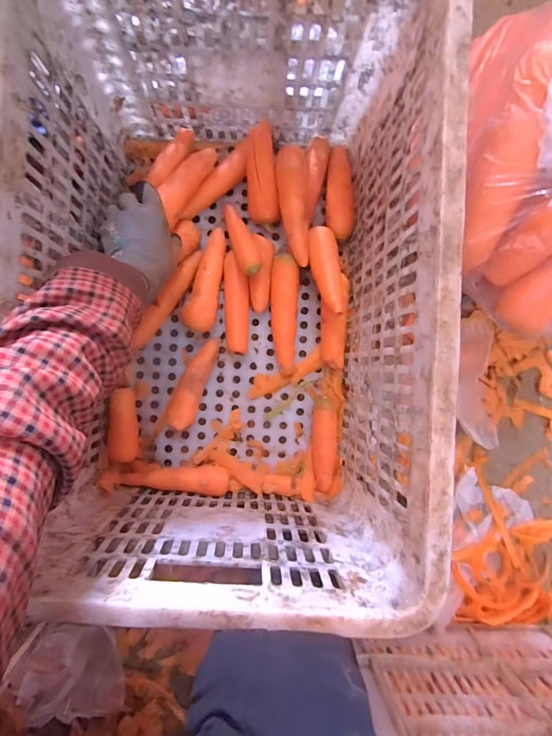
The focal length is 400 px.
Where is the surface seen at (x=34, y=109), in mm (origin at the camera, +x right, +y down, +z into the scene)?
(-203, -216, 315)

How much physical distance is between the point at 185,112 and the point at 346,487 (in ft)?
1.67

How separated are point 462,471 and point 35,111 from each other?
0.64 m

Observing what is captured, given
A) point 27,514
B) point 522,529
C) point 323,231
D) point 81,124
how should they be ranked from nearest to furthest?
1. point 27,514
2. point 81,124
3. point 323,231
4. point 522,529

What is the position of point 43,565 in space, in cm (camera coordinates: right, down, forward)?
(-19.7, 16.6, 32.3)

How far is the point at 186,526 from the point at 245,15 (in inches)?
19.56

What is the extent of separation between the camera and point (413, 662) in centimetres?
50.6

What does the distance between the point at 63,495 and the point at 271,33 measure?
44.3cm

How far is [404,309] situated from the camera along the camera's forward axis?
1.142ft

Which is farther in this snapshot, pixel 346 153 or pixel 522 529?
pixel 522 529

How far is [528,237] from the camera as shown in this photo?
33.2cm

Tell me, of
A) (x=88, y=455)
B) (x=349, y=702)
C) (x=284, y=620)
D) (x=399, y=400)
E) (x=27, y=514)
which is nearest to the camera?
(x=27, y=514)

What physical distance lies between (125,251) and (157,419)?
0.796 feet

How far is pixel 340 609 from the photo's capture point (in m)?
0.30

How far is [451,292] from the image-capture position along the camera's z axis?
30.2cm

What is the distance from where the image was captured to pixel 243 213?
1.798ft

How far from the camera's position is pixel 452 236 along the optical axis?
302 millimetres

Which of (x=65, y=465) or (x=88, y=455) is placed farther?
(x=88, y=455)

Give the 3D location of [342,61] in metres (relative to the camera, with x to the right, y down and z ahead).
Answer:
(0.066, -0.316, 0.409)

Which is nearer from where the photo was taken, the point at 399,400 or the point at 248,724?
the point at 248,724

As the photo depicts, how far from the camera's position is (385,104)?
424mm

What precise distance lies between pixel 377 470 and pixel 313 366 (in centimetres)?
18.2

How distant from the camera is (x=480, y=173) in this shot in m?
0.34
